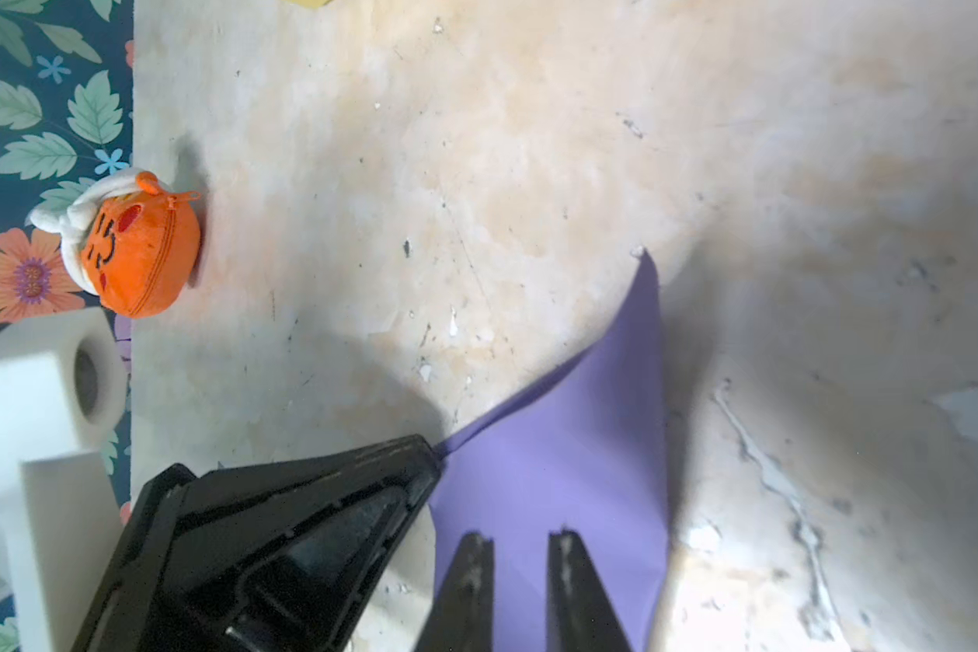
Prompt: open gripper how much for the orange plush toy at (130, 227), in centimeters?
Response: 10.4 cm

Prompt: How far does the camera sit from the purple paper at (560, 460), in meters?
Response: 0.155 m

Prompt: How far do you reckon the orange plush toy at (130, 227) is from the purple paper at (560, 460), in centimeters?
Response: 33.8 cm

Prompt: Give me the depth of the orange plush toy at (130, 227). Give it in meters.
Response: 0.348 m

